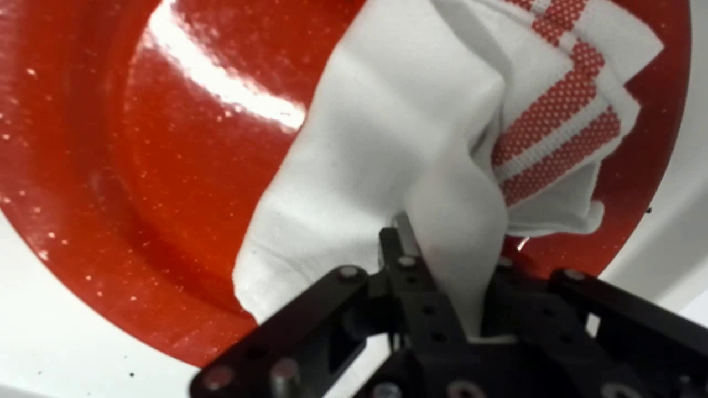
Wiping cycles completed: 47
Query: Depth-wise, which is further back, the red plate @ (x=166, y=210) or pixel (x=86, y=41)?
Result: The red plate @ (x=166, y=210).
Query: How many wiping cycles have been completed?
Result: A total of 47 wiping cycles have been completed.
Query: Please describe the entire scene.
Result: A black mechanical gripper extends from the bottom of the view and grasps a white cloth with red woven stripes. The cloth lies over a shiny red plate that bears small pale specks and a bright reflection. The plate rests on a white surface marked by a few small dark specks.
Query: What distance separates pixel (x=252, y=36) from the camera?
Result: Around 0.154 meters.
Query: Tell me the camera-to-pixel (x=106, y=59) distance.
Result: Around 0.155 meters.
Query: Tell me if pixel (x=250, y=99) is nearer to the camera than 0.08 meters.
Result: No.
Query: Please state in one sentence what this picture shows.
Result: The picture shows a black robotic gripper holding a white cloth with red stripes over a glossy red plate.
